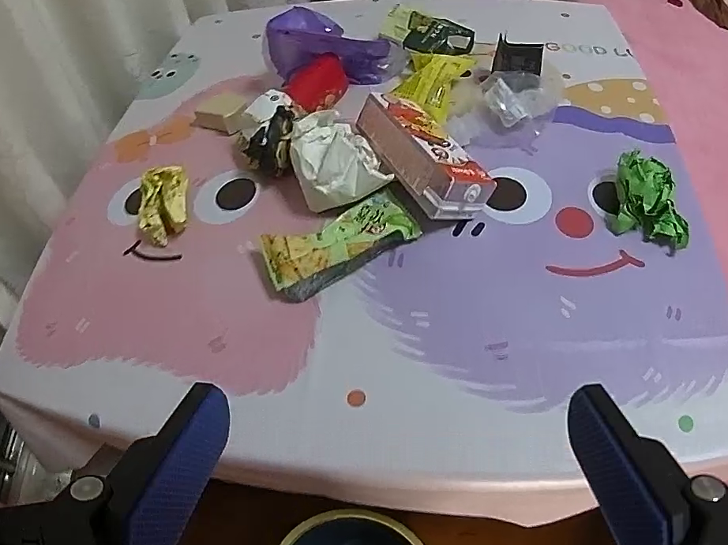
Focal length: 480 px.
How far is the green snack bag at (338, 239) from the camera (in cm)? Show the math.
Actual size ≈ 13.9 cm
Edge pixels: (267, 275), (404, 207)
Apparent size = √((404 − 267)² + (275 − 207)²) = 153 px
Depth = focal length × actual size ÷ apparent size = 480 × 13.9 ÷ 153 = 43.6 cm
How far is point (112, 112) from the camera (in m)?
0.68
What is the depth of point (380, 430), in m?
0.34
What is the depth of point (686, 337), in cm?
37.0
